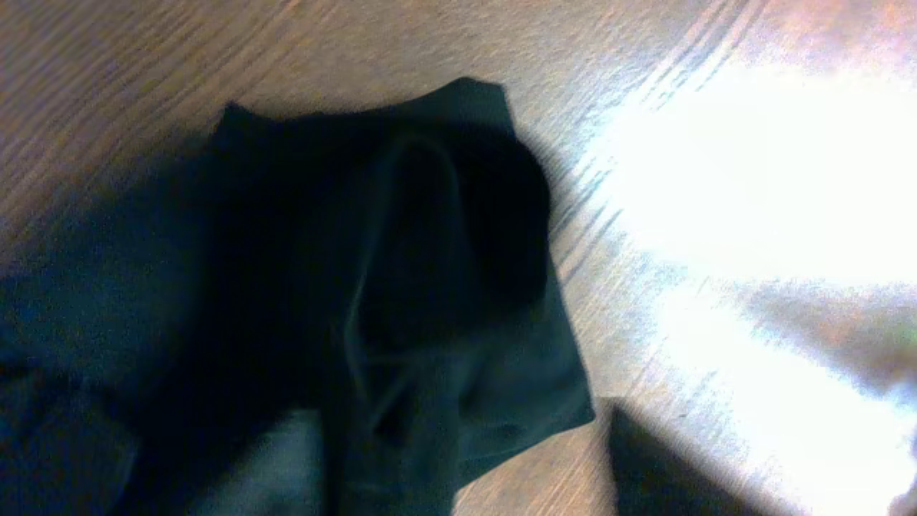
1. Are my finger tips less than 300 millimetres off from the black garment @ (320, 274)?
yes
